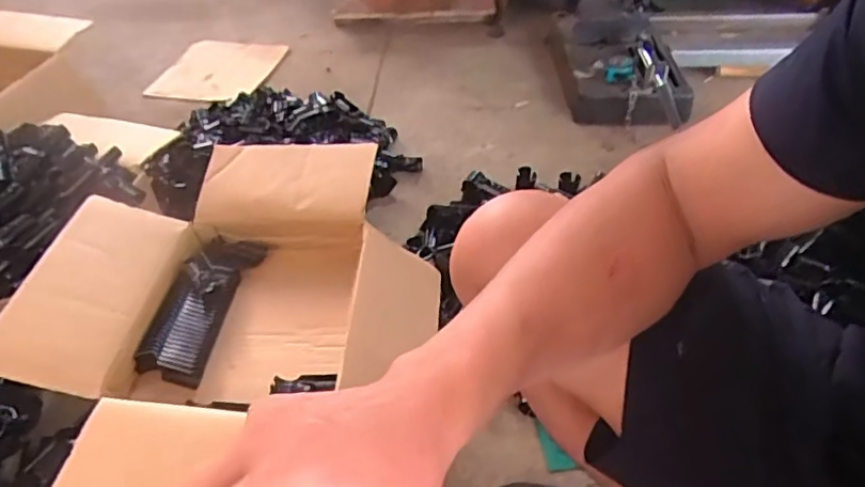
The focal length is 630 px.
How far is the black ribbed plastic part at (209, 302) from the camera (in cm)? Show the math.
Edges: (238, 240), (164, 380)
Real span ≈ 21.5 cm
Span in the image = √((238 - 164)² + (380 - 240)²) = 158 px
Depth = focal length × real span / span in the image = 630 × 21.5 / 158 = 85.7 cm
